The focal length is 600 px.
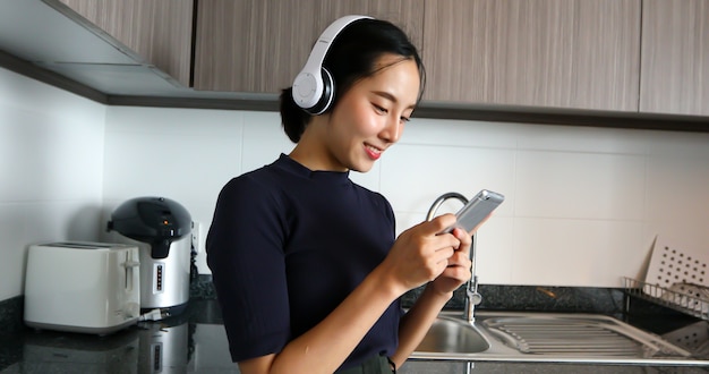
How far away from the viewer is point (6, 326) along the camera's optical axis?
1340 mm

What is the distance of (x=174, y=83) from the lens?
1.43 meters

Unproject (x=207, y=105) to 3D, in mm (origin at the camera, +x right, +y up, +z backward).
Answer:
(-425, 235, -1751)

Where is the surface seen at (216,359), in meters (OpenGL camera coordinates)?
(-0.28, -0.35, -1.24)

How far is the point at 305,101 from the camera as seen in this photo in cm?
80

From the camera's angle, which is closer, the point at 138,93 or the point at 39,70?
the point at 39,70

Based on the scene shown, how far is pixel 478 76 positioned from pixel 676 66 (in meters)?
0.51

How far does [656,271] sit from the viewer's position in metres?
1.80

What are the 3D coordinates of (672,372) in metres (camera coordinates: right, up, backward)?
(0.66, -0.39, -1.26)

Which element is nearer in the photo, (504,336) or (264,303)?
(264,303)

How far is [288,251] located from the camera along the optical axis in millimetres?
784

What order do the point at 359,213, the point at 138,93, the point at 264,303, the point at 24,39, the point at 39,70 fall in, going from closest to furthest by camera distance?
the point at 264,303 < the point at 359,213 < the point at 24,39 < the point at 39,70 < the point at 138,93

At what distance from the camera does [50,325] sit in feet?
4.50

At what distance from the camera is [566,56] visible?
1.50 meters

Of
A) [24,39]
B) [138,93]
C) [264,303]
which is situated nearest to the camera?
[264,303]

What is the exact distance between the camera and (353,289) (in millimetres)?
819

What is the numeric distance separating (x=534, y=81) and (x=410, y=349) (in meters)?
0.81

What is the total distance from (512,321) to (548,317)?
0.38 feet

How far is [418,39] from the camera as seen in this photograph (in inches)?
58.1

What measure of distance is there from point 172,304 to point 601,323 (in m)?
1.18

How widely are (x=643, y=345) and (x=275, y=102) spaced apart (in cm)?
114

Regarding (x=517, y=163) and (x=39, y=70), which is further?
(x=517, y=163)

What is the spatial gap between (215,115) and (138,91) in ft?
0.73
